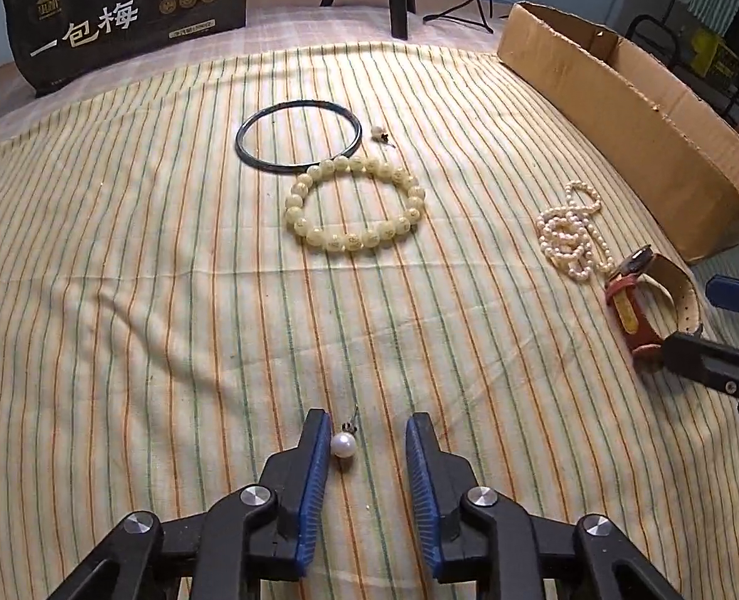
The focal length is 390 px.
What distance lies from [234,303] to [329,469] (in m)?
0.070

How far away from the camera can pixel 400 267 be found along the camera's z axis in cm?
15.4

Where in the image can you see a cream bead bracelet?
(357, 202)

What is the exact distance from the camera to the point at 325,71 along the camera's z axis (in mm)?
236

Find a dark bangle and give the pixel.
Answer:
(298, 133)

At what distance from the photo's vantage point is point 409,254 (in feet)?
0.519

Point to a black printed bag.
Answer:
(125, 5)

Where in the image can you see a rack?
[673,43]

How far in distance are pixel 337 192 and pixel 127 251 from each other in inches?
3.94

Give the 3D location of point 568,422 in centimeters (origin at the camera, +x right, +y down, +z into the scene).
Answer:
(7.6, 4.5, 12.8)

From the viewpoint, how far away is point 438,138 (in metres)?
0.206

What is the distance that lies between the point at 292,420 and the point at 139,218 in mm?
120

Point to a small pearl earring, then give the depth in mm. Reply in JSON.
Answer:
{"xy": [344, 445], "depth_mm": 116}

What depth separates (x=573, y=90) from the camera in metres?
0.225

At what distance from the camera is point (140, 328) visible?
12.9cm

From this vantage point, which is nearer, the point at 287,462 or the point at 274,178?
the point at 287,462

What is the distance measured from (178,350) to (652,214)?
0.911 ft

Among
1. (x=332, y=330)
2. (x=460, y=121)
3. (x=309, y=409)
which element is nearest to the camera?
(x=309, y=409)

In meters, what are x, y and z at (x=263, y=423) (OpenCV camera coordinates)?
(-0.035, 0.040, 0.118)

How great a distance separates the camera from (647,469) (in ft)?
0.390

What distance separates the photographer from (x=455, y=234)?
0.547ft

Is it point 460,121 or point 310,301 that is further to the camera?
point 460,121
